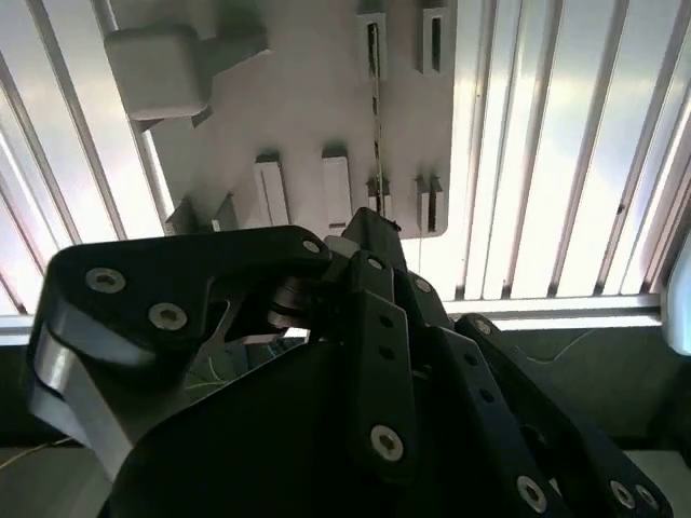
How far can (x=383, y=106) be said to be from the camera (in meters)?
0.282

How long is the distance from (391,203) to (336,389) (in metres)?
0.249

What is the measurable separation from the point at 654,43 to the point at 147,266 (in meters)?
0.326

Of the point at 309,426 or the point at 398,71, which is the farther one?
the point at 398,71

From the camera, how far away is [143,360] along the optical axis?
0.226 feet

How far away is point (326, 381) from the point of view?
8.1 cm

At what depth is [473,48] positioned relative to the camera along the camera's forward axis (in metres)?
0.269

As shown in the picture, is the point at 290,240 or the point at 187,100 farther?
the point at 187,100

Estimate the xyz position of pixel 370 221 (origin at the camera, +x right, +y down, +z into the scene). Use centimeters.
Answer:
(1.0, -1.3, 16.0)

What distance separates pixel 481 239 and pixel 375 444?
0.301m

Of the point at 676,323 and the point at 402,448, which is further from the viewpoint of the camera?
the point at 676,323

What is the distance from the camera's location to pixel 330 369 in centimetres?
8.5

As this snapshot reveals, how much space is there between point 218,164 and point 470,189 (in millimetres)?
185

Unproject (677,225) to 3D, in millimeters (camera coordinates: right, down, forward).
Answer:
(260, -24, 330)

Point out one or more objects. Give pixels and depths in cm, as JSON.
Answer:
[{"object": "grey plate", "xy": [302, 97], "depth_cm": 28.0}, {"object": "ram stick", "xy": [376, 119], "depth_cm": 28.4}]

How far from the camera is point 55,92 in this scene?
0.939 ft

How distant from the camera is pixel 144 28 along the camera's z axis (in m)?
0.141

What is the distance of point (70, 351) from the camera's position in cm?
7.0
